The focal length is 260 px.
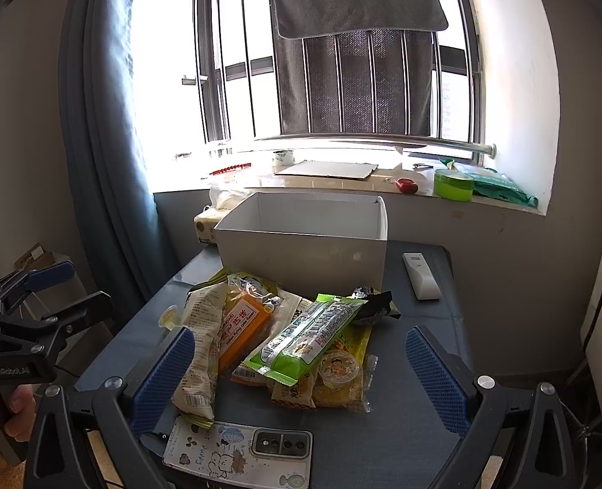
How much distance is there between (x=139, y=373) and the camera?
68mm

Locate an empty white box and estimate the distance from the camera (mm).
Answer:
[307,238], 377 mm

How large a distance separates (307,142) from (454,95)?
63.9 cm

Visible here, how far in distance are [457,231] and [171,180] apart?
0.940m

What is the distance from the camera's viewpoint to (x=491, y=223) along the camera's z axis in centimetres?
48.0

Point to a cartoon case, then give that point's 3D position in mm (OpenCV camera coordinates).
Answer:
(240,458), at (-60, 214, 184)

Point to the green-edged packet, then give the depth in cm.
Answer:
(311, 338), 24.8 cm

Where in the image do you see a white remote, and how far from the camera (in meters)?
(421,276), 0.412 meters

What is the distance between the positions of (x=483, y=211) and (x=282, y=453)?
23.55 inches

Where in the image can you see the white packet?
(201, 342)

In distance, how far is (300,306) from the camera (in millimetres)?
334

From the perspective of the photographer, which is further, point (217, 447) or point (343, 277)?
point (343, 277)

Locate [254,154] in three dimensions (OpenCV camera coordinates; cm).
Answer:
(-20.8, -40.9, 110.0)

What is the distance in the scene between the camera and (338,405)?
0.237 meters

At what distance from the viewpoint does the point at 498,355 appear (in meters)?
0.629

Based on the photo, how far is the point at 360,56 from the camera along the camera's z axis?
735 mm

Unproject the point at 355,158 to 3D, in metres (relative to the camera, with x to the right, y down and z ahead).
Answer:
(0.200, -0.312, 0.881)

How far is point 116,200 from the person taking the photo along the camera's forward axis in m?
0.599

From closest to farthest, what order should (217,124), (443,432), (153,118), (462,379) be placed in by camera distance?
(462,379), (443,432), (153,118), (217,124)

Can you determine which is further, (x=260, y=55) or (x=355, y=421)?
(x=260, y=55)

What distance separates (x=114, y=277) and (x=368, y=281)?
0.826 metres

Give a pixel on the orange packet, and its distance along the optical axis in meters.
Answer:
(242,325), 0.308 meters

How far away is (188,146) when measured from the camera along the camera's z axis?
0.948 metres
